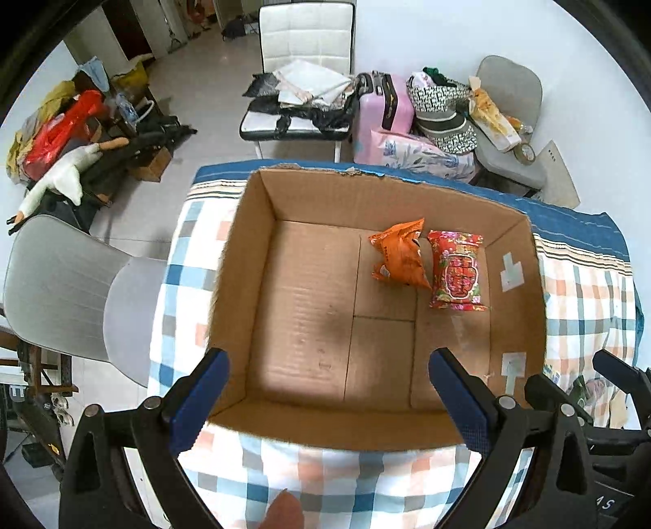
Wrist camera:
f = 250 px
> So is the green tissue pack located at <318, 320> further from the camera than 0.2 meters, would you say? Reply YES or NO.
This photo doesn't show any green tissue pack.
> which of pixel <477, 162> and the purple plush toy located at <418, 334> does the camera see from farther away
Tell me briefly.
I don't see any purple plush toy in this image.
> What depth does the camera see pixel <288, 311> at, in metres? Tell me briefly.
Roughly 0.298 meters from the viewpoint.
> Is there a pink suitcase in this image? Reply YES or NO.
YES
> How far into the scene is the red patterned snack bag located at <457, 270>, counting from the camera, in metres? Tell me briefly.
I'd say 0.285 meters.
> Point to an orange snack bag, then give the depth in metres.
<401, 256>, 0.268 meters
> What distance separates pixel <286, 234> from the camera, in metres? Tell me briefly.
Roughly 0.326 meters from the viewpoint.
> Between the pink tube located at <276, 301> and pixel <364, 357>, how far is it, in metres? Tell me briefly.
I'd need a view that shows the pink tube, and this one doesn't.
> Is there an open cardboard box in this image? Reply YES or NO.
YES
